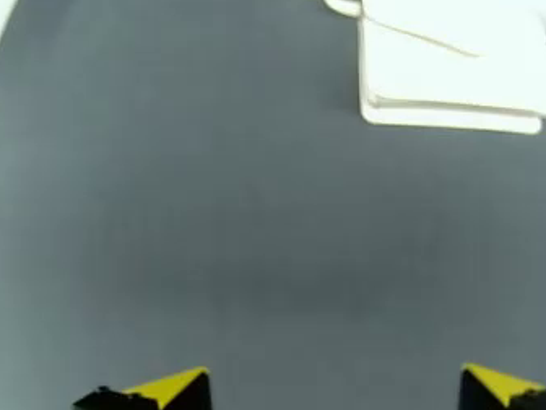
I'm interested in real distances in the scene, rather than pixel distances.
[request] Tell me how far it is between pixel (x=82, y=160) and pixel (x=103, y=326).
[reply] They're about 7.7 in apart.
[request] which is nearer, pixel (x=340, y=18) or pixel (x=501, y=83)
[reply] Should be pixel (x=501, y=83).
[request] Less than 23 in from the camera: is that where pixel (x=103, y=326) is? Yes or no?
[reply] yes
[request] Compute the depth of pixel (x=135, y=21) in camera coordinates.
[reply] 15.3 in, roughly.
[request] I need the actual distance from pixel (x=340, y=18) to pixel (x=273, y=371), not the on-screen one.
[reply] Somewhere around 14.8 in.
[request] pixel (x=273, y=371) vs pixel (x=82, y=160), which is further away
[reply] Pixel (x=82, y=160), I'd say.
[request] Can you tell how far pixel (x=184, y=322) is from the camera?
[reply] I'd estimate 13.0 in.
